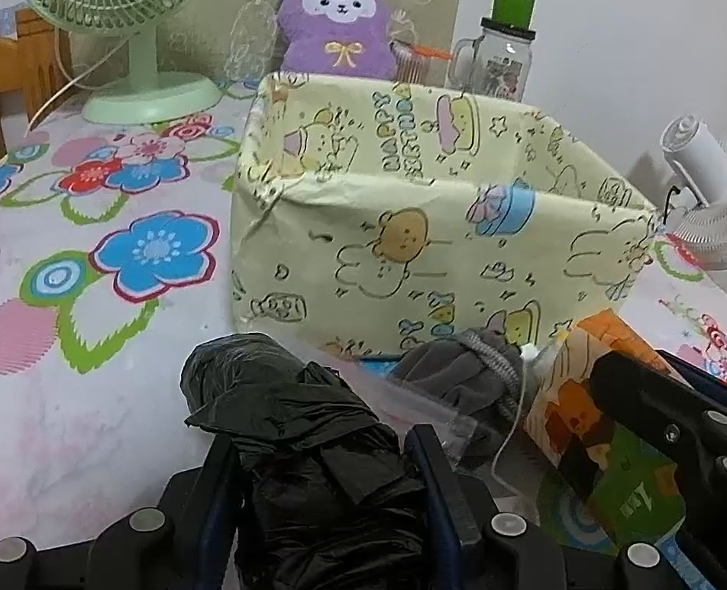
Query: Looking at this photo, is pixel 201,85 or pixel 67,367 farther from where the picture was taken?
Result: Pixel 201,85
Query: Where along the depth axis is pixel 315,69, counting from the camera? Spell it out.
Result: Forty-nine centimetres
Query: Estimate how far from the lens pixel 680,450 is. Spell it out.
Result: Nine centimetres
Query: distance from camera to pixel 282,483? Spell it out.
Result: Nine centimetres
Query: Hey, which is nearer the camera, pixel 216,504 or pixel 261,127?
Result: Pixel 216,504
